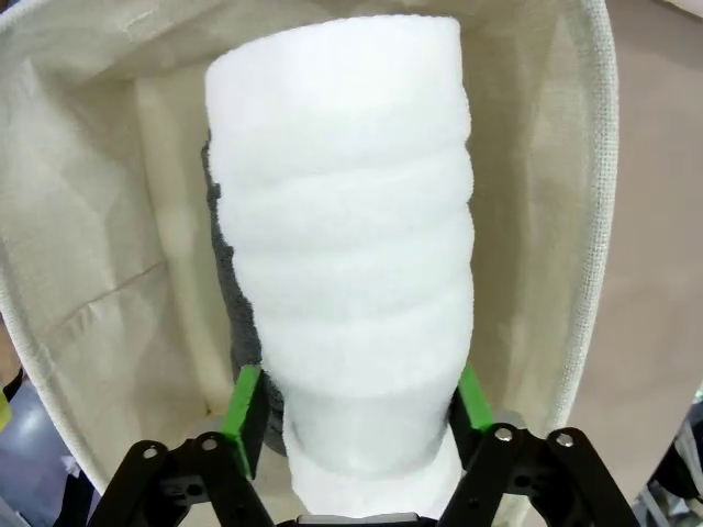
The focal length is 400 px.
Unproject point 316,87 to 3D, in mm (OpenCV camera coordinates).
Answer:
(-7, -38, 77)

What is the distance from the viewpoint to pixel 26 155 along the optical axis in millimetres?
121

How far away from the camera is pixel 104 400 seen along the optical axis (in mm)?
176

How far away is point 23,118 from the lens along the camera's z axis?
0.376ft

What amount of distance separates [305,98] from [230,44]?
14.6cm

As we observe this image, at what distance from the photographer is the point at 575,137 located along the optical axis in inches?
4.46

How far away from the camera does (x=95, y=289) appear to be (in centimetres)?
17.5

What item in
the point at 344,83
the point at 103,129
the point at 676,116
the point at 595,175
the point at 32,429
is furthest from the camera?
the point at 32,429

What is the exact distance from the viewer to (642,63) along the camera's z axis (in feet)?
0.659

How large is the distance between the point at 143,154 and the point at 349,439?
0.201 m

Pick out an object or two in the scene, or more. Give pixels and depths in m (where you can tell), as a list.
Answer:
- white towel (341, 199): 0.086 m
- dark grey towel (225, 296)

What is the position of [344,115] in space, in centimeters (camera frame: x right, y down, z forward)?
(-0.1, -3.2, 7.9)

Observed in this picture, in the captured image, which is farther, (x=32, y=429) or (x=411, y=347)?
(x=32, y=429)

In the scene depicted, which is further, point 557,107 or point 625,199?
point 625,199

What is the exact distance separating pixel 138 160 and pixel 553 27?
0.220 m

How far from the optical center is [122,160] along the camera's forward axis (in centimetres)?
19.0

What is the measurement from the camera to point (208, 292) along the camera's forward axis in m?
0.254

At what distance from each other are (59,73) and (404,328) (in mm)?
181
